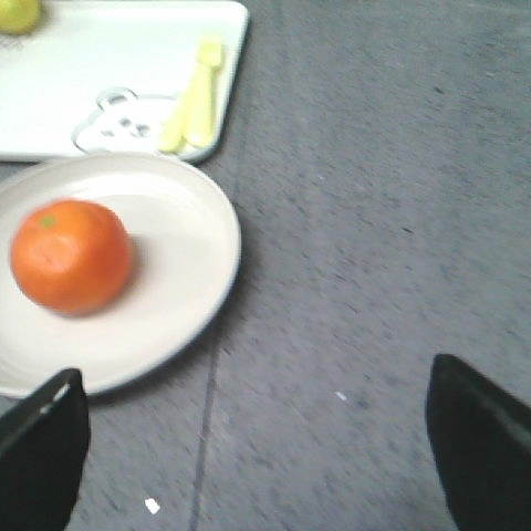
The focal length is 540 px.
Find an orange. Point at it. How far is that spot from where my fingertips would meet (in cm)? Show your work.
Where the fingertips would meet: pixel (263, 400), depth ≈ 11.7 cm
Orange: pixel (71, 248), depth ≈ 31.3 cm
Forward = object depth - fingertip depth = 31.3 - 11.7 = 19.6 cm
Right of the fingertips ≈ -11.0 cm
Down from the fingertips ≈ -3.5 cm
Straight-line distance = √(forward² + right² + down²) = √(19.6² + (-11.0)² + (-3.5)²) = 22.7 cm
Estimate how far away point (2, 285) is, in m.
0.363
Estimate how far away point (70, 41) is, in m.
0.582
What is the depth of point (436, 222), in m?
0.367
